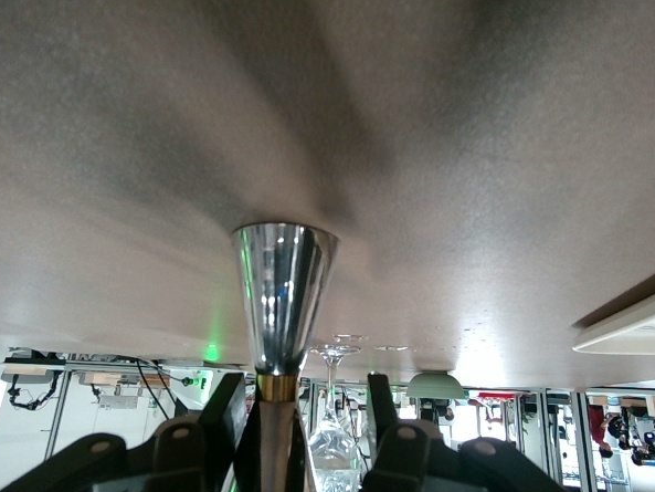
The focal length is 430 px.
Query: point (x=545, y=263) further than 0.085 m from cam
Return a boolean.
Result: true
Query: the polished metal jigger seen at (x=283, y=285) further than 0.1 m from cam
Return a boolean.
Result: true
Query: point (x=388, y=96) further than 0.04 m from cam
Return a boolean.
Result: true
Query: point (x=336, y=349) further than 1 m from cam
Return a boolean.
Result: false
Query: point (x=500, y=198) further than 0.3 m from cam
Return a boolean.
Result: false
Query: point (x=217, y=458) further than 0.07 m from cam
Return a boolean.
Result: true
